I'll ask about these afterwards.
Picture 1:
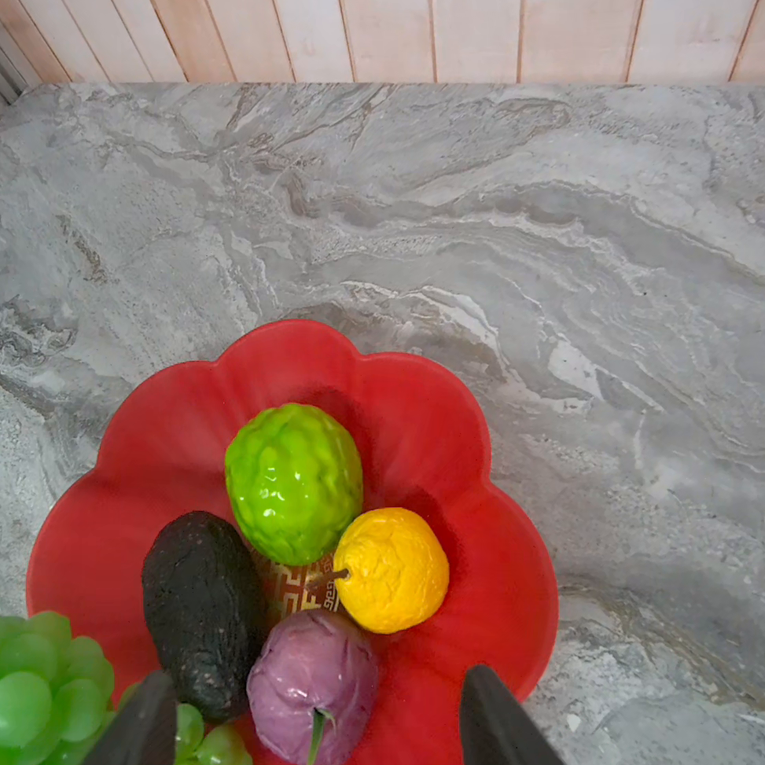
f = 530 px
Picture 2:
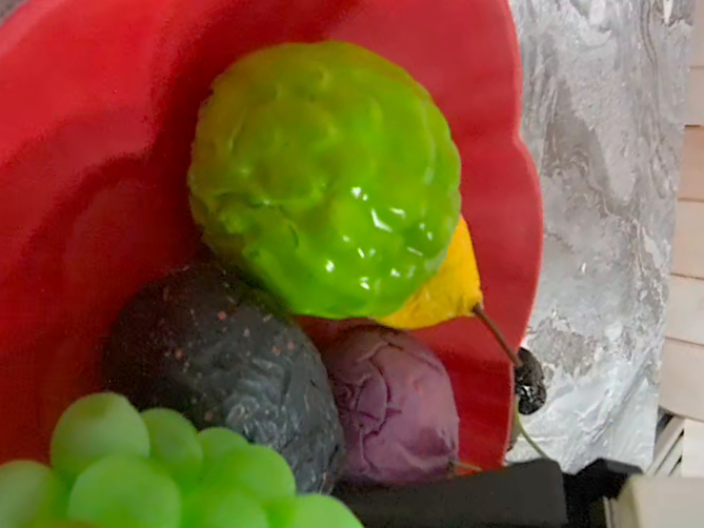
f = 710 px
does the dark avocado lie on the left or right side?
left
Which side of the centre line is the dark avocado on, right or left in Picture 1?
left
